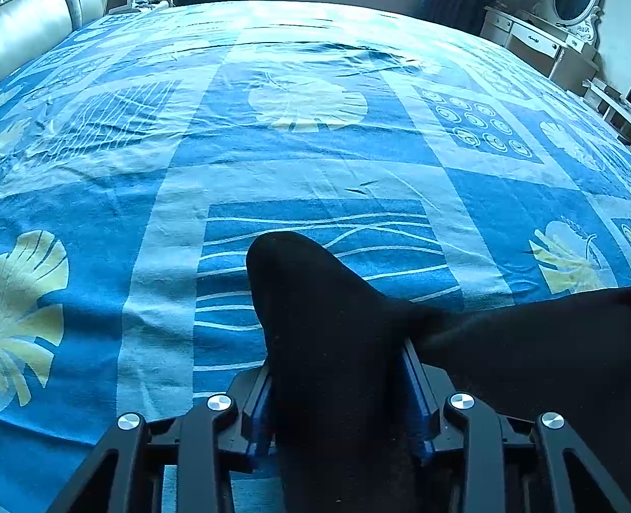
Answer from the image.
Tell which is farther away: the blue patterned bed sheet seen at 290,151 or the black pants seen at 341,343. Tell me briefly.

The blue patterned bed sheet is the more distant one.

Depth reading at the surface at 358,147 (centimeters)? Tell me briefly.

Maybe 25.0 centimeters.

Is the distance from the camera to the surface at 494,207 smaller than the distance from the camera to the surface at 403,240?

no

